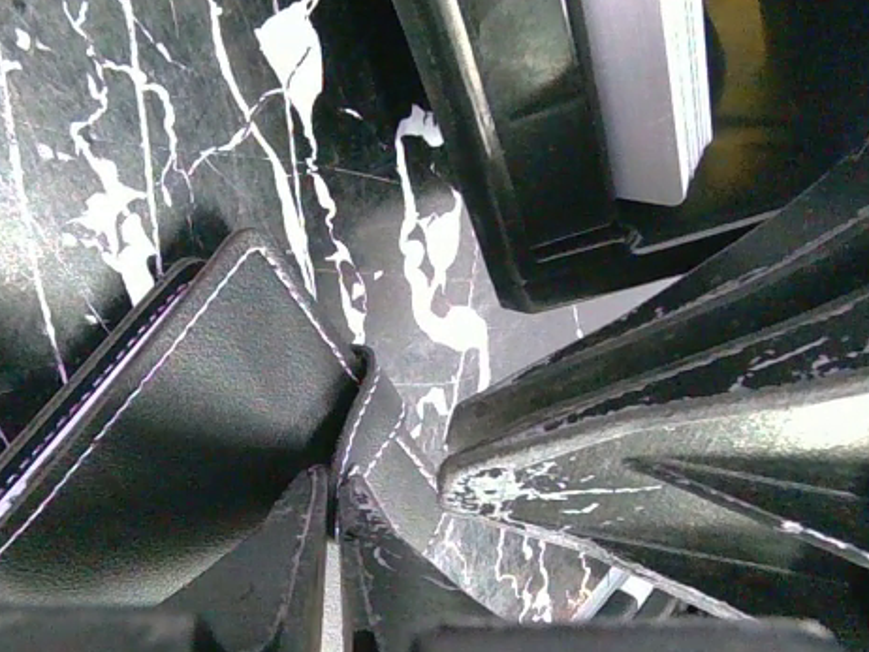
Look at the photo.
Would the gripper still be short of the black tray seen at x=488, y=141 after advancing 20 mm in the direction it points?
yep

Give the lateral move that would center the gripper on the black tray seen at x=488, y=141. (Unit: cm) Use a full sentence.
Compared with the fingertips, the black tray seen at x=488, y=141 sits off to the side by 2.9 cm to the right.

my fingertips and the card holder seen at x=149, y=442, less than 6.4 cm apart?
yep

